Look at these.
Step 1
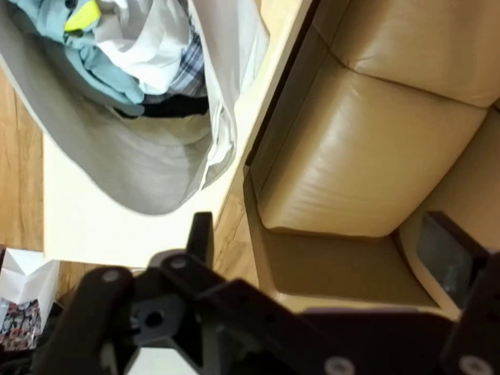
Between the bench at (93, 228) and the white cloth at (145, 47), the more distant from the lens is the bench.
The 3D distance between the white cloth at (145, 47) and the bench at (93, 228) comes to 80.8 cm.
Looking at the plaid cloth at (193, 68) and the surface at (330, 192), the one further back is the surface at (330, 192).
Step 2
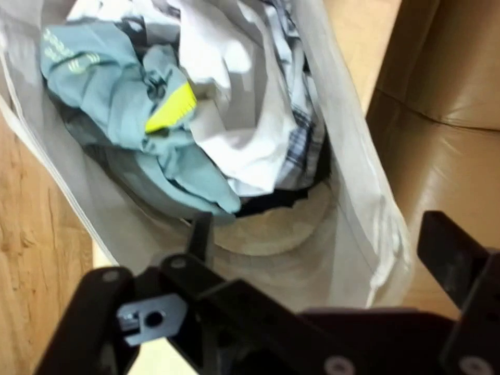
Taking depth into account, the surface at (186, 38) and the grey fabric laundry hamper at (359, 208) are 21.5 cm apart.
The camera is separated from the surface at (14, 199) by 117.6 cm.
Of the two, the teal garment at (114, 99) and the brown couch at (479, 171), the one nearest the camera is the teal garment.
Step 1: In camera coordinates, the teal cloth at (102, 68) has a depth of 56.1 cm.
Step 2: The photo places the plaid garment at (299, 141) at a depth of 49.4 cm.
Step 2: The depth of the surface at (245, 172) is 37.5 cm.
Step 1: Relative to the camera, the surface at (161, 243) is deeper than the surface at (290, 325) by 114.8 cm.
